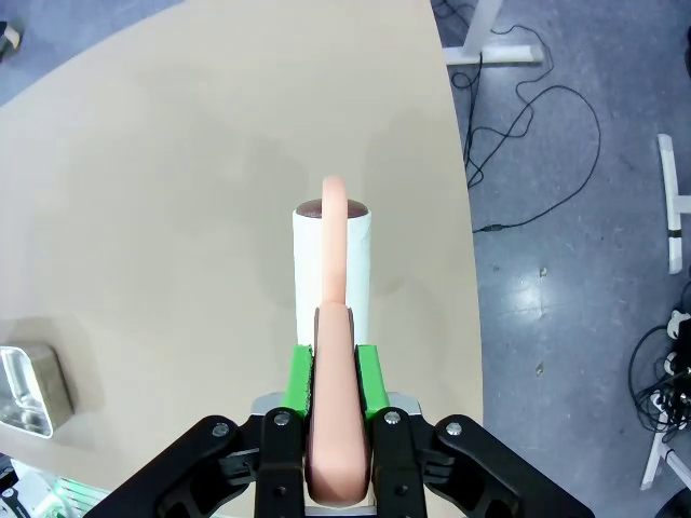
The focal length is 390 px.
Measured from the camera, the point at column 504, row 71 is 109.7 centimetres away.
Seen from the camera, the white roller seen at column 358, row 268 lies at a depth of 20.0 centimetres.
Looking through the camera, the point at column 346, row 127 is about 32.5 centimetres away.
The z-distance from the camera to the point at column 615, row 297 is 113.1 centimetres.
